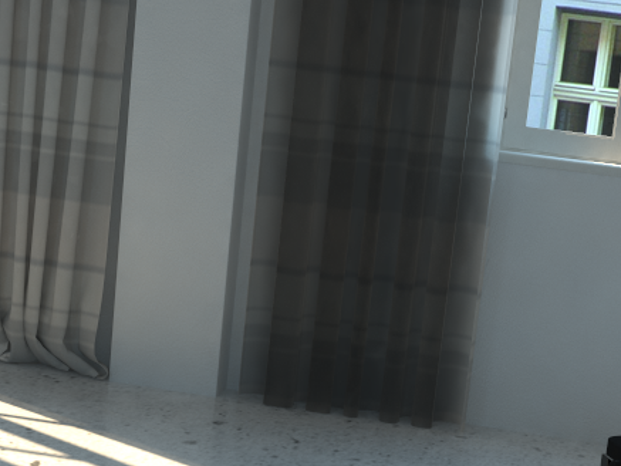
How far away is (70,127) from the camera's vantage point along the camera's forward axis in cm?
433

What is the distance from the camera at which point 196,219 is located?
4.20 m

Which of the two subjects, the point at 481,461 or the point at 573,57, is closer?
the point at 481,461

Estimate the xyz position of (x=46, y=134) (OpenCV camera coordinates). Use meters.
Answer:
(-0.86, -0.32, 4.28)

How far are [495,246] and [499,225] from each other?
2.8 inches

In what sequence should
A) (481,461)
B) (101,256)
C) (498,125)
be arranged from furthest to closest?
(101,256), (498,125), (481,461)

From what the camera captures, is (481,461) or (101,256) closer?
(481,461)

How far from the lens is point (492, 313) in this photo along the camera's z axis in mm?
4132

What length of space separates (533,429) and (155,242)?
1.40 meters

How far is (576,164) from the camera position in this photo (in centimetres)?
401

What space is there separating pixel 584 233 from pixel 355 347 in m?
0.83

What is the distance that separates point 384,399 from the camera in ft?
13.5

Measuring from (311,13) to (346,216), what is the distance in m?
0.65

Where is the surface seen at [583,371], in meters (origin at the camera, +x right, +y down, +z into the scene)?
(0.90, 0.46, 4.08)

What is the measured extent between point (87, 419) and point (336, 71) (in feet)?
4.44

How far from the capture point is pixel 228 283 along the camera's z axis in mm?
4226

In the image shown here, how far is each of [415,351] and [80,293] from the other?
3.78 feet

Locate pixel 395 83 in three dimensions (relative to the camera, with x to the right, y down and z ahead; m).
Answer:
(0.28, -0.48, 4.10)

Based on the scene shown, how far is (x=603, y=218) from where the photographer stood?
4.02 metres

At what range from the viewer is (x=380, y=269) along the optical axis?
165 inches

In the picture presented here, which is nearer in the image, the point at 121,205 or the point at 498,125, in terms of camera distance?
the point at 498,125

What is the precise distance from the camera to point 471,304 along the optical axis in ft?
13.5

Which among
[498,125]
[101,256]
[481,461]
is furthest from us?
[101,256]
